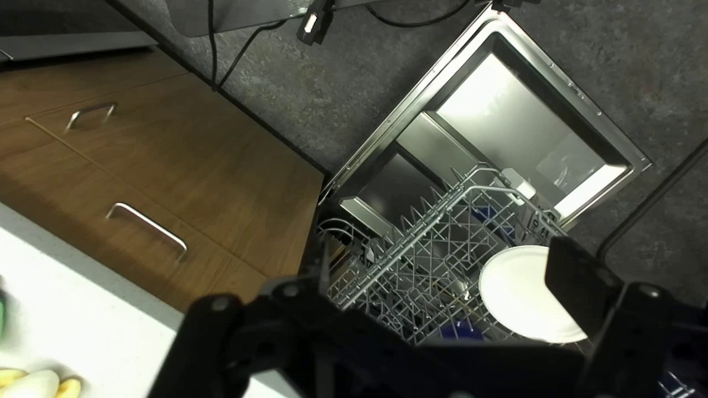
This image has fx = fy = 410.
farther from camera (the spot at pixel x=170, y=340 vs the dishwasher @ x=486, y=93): dishwasher @ x=486, y=93
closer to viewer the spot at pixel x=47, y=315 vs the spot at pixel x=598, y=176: spot at pixel x=47, y=315
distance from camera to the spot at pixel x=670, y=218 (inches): 52.7
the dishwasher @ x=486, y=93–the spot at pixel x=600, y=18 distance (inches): 17.0
